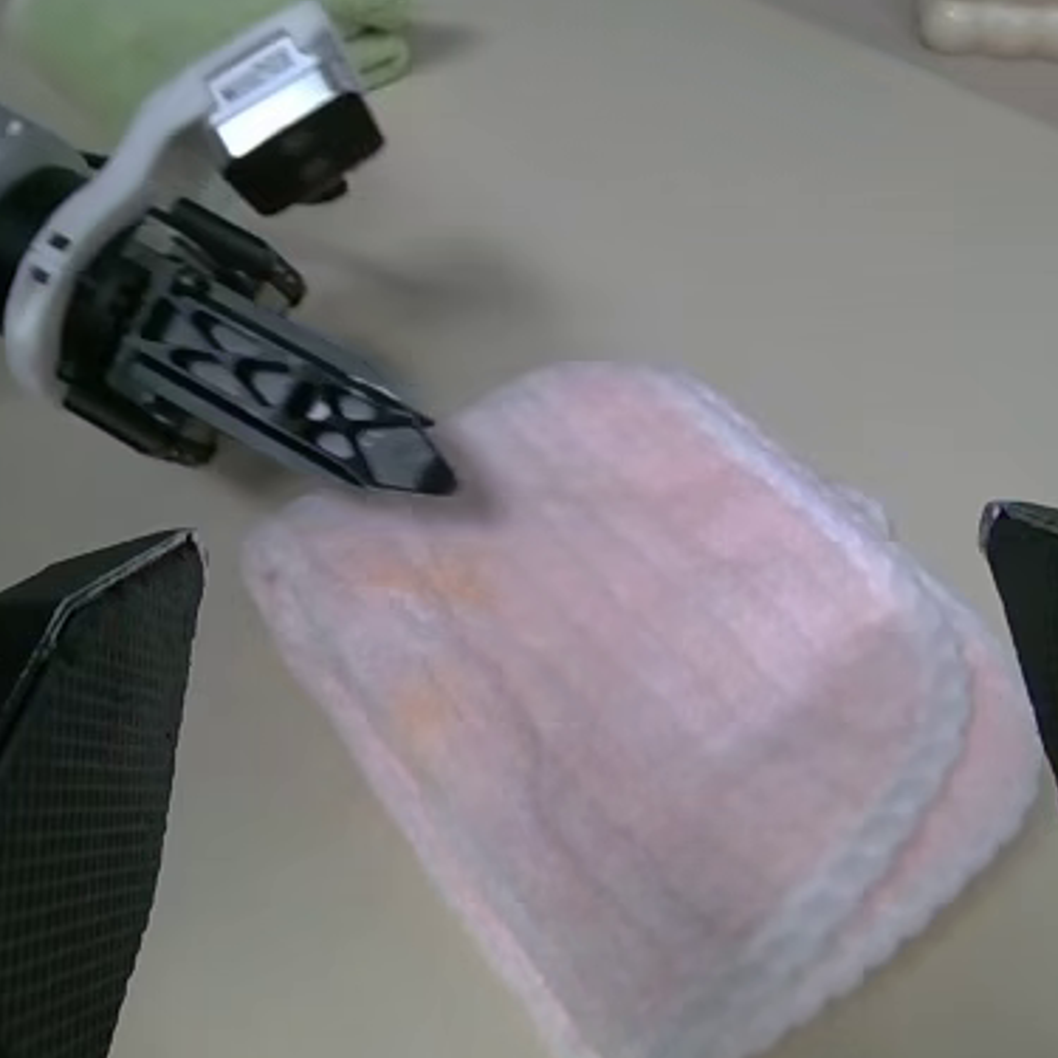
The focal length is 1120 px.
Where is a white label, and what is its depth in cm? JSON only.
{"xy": [280, 57], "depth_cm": 26.5}
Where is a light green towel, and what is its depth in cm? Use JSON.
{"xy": [102, 29], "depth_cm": 46.8}
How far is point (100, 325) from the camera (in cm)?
26.7
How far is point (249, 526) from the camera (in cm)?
30.7
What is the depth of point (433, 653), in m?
0.27
